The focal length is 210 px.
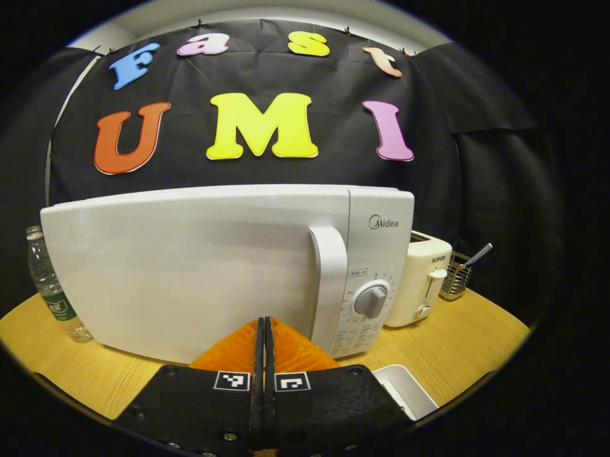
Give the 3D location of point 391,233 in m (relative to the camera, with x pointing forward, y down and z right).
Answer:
(0.166, 0.005, 0.076)

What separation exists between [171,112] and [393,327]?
2.853 ft

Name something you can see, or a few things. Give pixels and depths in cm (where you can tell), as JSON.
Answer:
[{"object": "wire basket", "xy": [455, 279]}, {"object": "wooden table", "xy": [475, 343]}, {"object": "water bottle", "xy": [49, 289]}, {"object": "white toaster", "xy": [424, 279], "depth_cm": 24.9}, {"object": "white microwave", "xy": [196, 266], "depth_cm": 13.0}]

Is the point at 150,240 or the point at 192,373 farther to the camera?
the point at 150,240

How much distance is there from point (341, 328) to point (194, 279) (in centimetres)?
15.4

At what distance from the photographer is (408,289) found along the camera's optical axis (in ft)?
0.834

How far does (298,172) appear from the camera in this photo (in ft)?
2.025

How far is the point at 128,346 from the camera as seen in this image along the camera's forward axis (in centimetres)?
13.5

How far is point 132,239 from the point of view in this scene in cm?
11.2

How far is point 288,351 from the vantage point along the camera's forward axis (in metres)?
0.097

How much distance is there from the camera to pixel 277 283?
0.487 ft

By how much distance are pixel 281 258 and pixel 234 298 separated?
0.053 metres

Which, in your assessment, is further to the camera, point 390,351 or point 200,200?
point 390,351

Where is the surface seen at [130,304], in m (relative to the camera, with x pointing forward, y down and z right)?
(0.122, 0.082, -0.156)

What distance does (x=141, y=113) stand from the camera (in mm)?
413

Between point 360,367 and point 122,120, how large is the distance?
2.867 ft

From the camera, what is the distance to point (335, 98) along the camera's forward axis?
59.9 centimetres

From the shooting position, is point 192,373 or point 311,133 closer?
point 192,373
